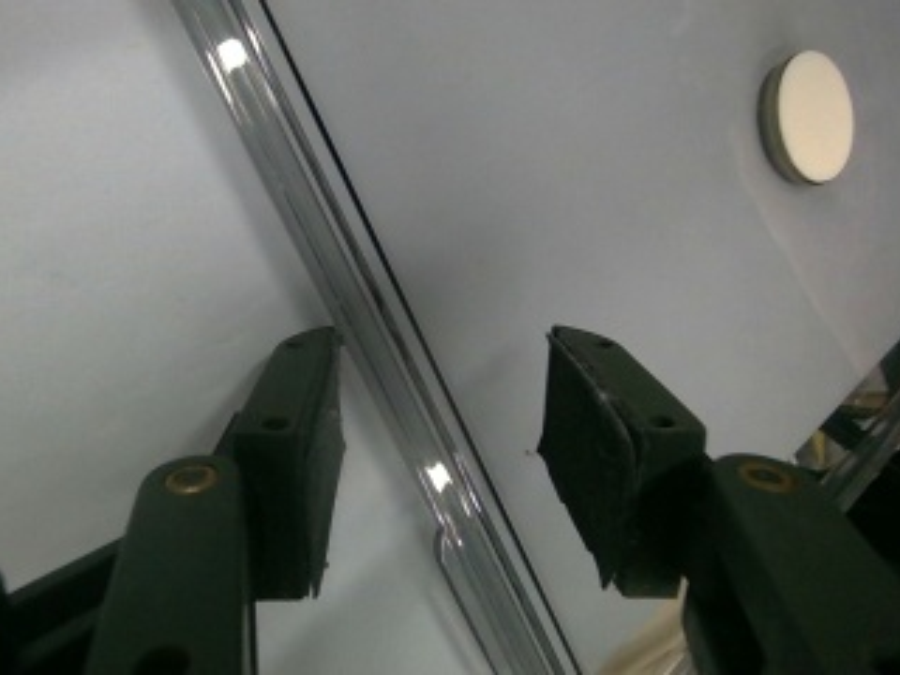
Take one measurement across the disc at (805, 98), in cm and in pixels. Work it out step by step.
Physical size ≈ 3.6 cm
Opposite edges: (805, 52), (805, 184)
Size in the image = 184 - 52 = 132 px
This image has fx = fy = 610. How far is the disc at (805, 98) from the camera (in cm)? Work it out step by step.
Distance = focal length · physical size / size in the image = 610 · 3.6 / 132 = 16.6 cm
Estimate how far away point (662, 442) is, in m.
0.07
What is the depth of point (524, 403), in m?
0.12
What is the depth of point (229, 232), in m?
0.10
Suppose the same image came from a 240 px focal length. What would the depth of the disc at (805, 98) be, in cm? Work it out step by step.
Distance = focal length · physical size / size in the image = 240 · 3.6 / 132 = 6.5 cm
